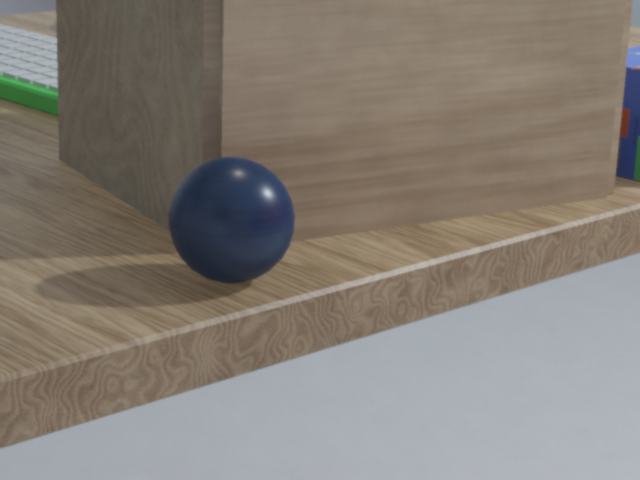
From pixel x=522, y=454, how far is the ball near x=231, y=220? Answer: 1.58 meters
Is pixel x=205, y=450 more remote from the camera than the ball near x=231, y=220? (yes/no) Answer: yes
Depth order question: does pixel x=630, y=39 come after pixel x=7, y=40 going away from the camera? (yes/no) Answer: yes
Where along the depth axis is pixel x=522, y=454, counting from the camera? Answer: 2.12 meters
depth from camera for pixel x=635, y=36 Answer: 1.37 meters
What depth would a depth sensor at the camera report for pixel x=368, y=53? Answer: 0.71 meters
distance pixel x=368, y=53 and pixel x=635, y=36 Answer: 0.73 meters
